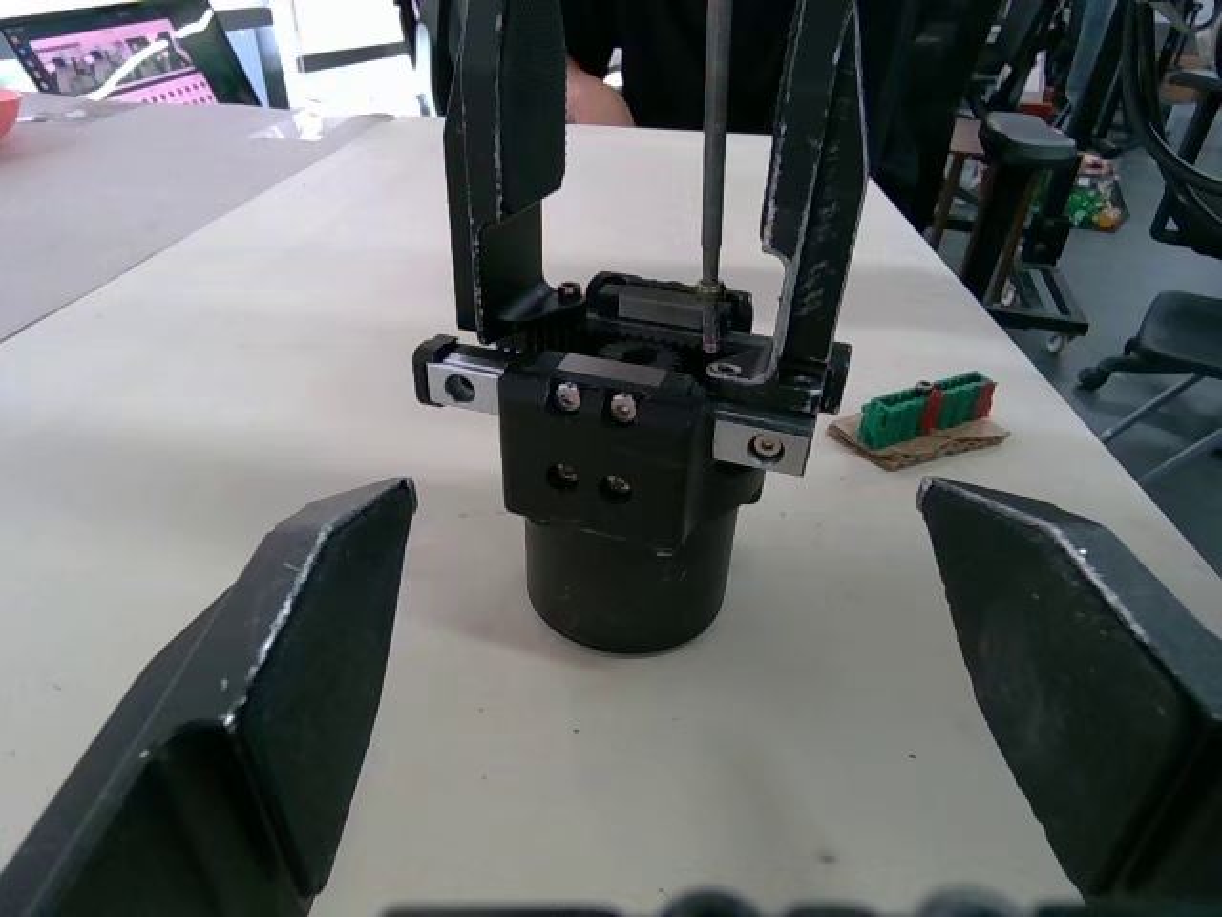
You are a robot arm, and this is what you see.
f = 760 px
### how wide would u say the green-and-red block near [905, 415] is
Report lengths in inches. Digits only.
0.6

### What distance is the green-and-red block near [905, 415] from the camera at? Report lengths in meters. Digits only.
0.236

